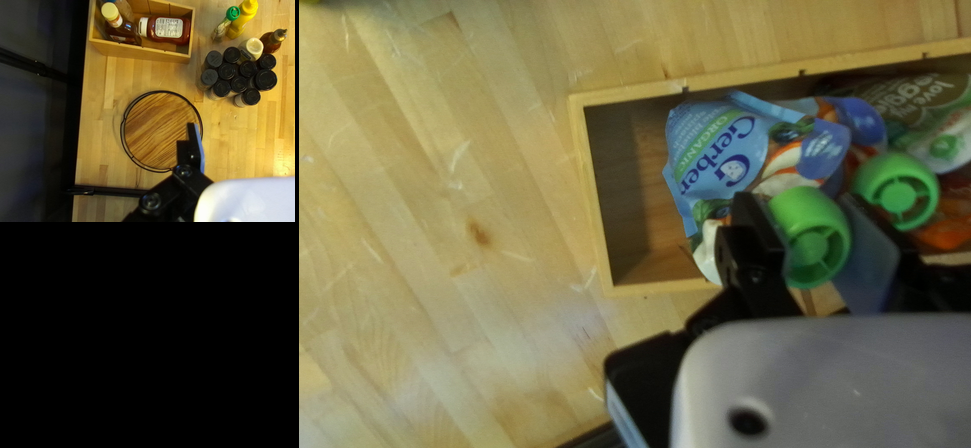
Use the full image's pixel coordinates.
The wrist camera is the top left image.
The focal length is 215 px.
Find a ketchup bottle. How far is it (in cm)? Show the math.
Location: (172, 29)
Endpoints: (163, 41), (165, 17)
Size in pixels = √((165 - 163)² + (41 - 17)²) = 24 px
Physical size ≈ 6.8 cm
Depth = focal length × physical size / size in pixels = 215 × 6.8 / 24 = 60.9 cm
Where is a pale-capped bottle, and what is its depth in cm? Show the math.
Location: (252, 48)
Endpoints: (246, 39), (251, 61)
Size in pixels = √((251 - 246)² + (61 - 39)²) = 23 px
Physical size ≈ 5.7 cm
Depth = focal length × physical size / size in pixels = 215 × 5.7 / 23 = 53.3 cm
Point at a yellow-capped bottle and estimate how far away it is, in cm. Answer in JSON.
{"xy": [121, 31], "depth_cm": 54.1}
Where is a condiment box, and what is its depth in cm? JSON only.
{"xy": [145, 52], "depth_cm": 60.7}
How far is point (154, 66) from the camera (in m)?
0.68
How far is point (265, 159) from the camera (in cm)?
66.5
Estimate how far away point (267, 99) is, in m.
0.67
